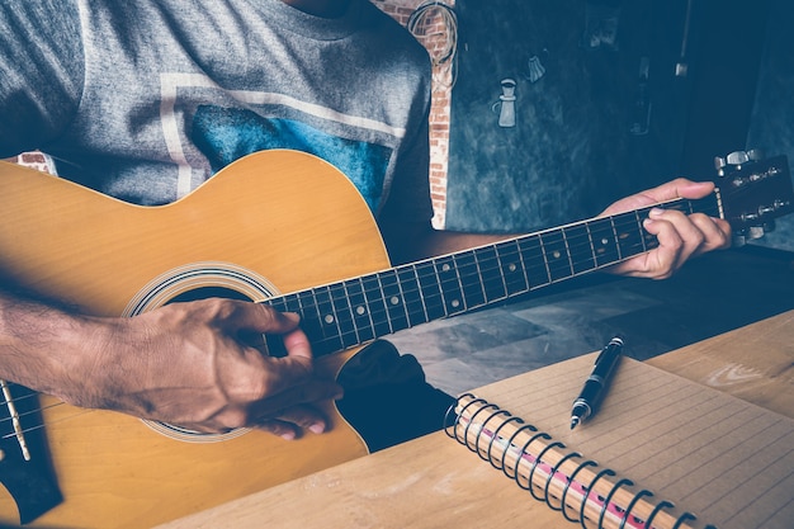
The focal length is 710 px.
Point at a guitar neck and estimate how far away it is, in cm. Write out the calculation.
Position in the image: (471, 278)
Edges: (303, 324), (718, 209)
Apparent size = √((718 − 303)² + (324 − 209)²) = 431 px
Real size ≈ 49.7 cm
Distance from the camera = focal length × real size ÷ apparent size = 710 × 49.7 ÷ 431 = 81.9 cm
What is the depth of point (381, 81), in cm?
98.8
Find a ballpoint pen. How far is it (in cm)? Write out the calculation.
Position in the image: (596, 382)
Edges: (572, 429), (619, 338)
Apparent size = √((619 − 572)² + (429 − 338)²) = 102 px
Real size ≈ 9.1 cm
Distance from the camera = focal length × real size ÷ apparent size = 710 × 9.1 ÷ 102 = 63.3 cm
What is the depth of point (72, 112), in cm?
77.0
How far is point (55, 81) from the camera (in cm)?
74.6
